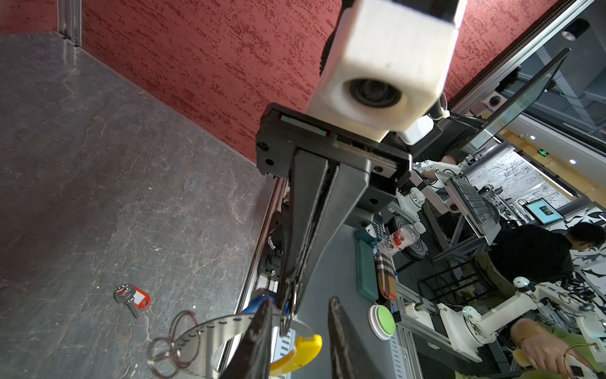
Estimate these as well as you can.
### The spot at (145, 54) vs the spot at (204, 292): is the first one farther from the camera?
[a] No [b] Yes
b

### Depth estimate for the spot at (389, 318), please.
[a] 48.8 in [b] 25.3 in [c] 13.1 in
b

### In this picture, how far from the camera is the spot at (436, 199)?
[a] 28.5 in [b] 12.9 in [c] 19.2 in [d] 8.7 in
a

